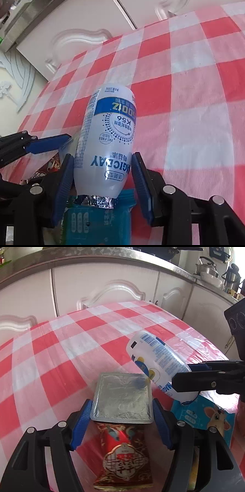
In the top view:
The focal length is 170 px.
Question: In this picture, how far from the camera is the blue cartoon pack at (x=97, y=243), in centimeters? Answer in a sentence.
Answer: The camera is separated from the blue cartoon pack at (x=97, y=243) by 9.4 centimeters.

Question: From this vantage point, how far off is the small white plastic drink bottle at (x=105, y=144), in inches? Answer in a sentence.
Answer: From the lens, the small white plastic drink bottle at (x=105, y=144) is about 4.2 inches away.

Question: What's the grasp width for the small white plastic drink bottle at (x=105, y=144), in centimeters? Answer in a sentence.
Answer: The width of the small white plastic drink bottle at (x=105, y=144) is 3.8 centimeters.

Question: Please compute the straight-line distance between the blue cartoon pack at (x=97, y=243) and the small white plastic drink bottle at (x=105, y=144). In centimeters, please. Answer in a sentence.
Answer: The distance of the blue cartoon pack at (x=97, y=243) from the small white plastic drink bottle at (x=105, y=144) is about 7.4 centimeters.

